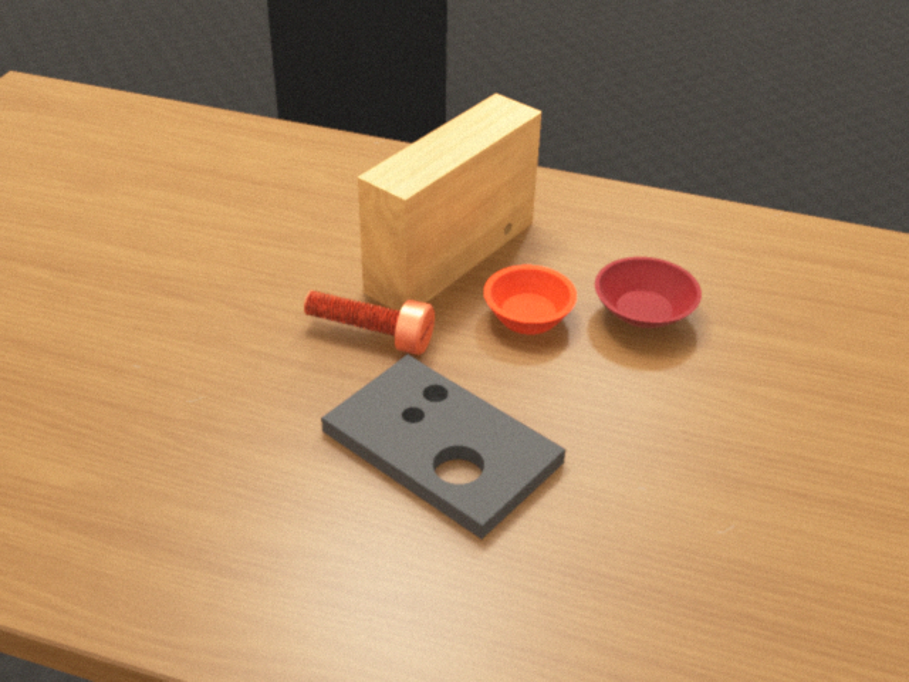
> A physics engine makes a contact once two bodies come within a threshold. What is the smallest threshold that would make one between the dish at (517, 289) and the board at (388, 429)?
~2.8 inches.
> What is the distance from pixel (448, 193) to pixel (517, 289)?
~3.8 inches.
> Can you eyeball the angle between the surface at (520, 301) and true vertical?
~89°.
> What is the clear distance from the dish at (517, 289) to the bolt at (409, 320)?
~1.6 inches.
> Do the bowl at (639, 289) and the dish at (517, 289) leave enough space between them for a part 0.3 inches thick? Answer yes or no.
Yes.
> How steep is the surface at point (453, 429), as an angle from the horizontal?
~0°.
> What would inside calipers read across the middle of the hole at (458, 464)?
~1.3 inches.
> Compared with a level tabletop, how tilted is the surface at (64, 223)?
~0°.
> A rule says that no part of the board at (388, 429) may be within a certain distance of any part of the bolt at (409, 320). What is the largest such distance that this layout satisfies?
~0.2 inches.
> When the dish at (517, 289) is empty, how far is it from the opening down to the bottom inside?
~0.7 inches.
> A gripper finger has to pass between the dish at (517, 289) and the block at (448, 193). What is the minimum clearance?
~1.4 inches.
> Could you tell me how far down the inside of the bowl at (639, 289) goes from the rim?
~0.7 inches.
